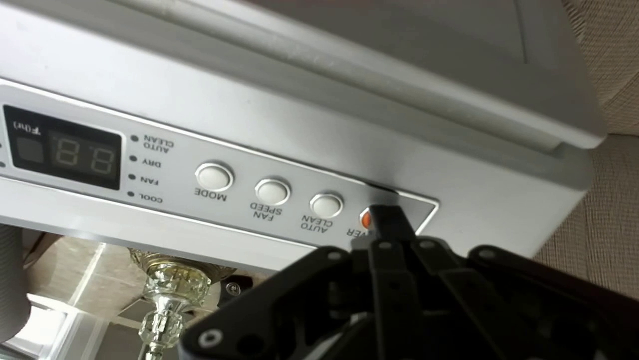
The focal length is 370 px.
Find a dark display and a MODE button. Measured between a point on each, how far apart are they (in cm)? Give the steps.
Dark display: at (64, 147), depth ≈ 14.4 cm
MODE button: at (214, 177), depth ≈ 15.4 cm
Difference in the image plane ≈ 5.7 cm
Depth difference = 15.4 - 14.4 = 1.0 cm
Straight-line distance = √(difference in the image plane² + depth difference²) = √(5.7² + 1.0²) = 5.8 cm
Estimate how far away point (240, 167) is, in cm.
15.3
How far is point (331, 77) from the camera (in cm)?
14.5
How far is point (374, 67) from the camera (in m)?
0.14
